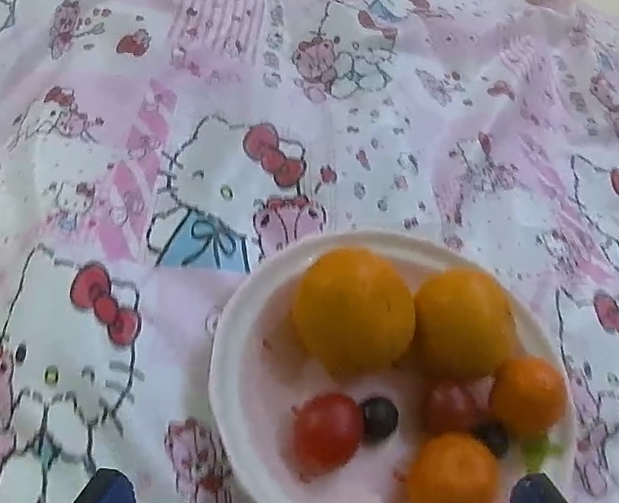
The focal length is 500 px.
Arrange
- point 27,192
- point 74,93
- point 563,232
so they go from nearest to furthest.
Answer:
1. point 27,192
2. point 74,93
3. point 563,232

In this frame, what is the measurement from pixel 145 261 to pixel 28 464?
12.4cm

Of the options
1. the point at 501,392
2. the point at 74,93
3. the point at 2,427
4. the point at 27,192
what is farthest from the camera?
the point at 74,93

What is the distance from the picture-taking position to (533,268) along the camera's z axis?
31.8 centimetres

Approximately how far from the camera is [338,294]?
0.751 ft

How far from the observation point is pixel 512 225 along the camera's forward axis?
340 millimetres

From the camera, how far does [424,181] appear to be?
0.344 meters

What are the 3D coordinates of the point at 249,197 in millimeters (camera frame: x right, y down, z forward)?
(-37, -34, 311)

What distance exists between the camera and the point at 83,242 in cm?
24.8

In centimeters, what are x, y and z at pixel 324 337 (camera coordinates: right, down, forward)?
(0.7, 4.0, 23.1)

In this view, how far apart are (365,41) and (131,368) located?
349 millimetres

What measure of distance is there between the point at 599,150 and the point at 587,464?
0.312 metres

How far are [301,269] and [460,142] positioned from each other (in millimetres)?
184

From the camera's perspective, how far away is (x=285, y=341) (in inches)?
10.15

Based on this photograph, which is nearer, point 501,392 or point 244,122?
point 501,392

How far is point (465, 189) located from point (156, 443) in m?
0.266

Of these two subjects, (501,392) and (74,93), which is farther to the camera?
(74,93)

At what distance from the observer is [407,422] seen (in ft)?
0.811

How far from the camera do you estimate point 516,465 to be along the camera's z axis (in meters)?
0.235

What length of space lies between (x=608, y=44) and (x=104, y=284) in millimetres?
700

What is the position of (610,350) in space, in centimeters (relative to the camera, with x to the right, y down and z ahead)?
(20.0, 5.8, 28.5)

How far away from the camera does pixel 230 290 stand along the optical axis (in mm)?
267
